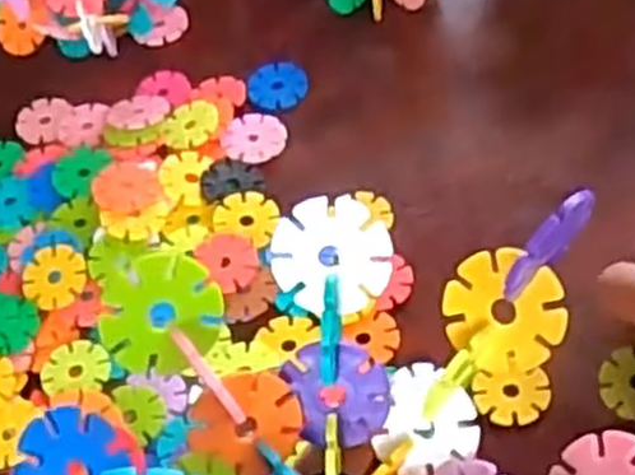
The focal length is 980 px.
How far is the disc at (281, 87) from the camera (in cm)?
52.7
